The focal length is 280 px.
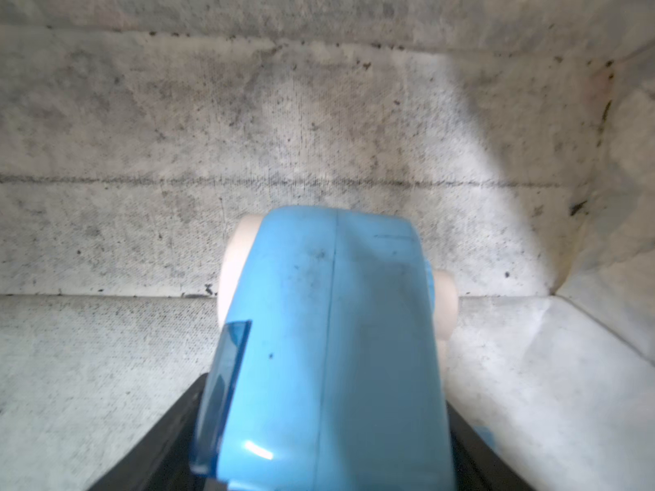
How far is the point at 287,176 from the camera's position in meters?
0.162

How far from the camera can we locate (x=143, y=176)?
155 mm

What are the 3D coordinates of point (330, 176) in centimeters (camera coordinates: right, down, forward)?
(0.2, -3.9, 16.4)

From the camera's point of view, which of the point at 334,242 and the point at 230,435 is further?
the point at 334,242

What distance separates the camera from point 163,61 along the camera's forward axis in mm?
143

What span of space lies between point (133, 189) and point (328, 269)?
14.3 centimetres

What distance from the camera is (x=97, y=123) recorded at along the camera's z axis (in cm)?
14.7

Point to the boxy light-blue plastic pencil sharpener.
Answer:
(330, 332)

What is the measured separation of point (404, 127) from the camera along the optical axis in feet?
0.530

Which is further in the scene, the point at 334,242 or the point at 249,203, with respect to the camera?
the point at 249,203

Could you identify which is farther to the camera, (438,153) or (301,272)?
(438,153)

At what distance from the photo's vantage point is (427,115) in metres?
0.161

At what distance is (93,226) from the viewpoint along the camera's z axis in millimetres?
157

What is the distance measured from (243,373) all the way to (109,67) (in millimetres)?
173

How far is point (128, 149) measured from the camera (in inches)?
5.96

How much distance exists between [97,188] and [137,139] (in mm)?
36

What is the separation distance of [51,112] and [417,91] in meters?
0.205

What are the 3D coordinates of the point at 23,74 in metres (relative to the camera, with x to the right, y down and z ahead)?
(-0.164, -0.086, 0.138)
